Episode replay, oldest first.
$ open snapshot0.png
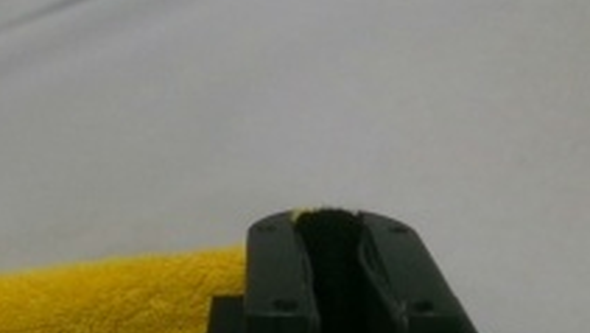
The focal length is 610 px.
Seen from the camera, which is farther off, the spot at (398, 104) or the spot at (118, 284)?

The spot at (398, 104)

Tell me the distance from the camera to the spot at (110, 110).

0.164 m

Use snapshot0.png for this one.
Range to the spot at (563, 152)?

0.178 m

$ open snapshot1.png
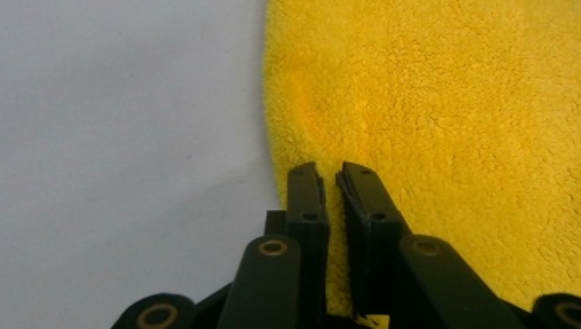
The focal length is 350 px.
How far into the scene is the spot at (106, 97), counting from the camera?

0.123 m

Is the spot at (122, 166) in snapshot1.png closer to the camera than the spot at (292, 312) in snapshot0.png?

No

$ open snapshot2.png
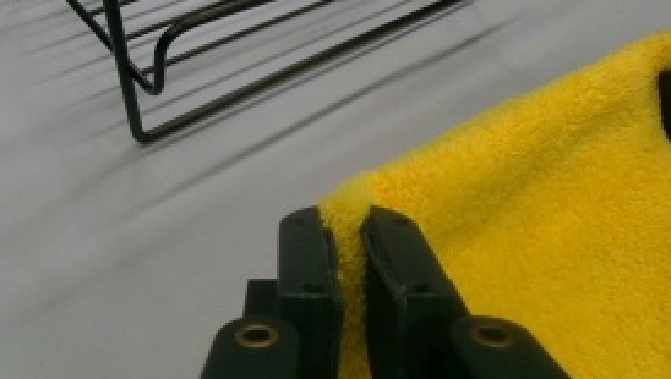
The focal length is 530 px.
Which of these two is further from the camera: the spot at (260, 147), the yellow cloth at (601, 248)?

The spot at (260, 147)

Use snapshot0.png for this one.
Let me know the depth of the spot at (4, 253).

0.137 m

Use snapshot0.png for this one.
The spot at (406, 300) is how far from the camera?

0.075 m

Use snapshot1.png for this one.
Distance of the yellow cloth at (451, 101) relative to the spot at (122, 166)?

0.114 m

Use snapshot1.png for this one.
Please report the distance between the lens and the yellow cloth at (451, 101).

0.121 m

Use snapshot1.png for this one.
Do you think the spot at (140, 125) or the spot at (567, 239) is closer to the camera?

The spot at (567, 239)

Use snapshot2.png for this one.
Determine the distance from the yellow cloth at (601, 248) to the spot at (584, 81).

0.047 m

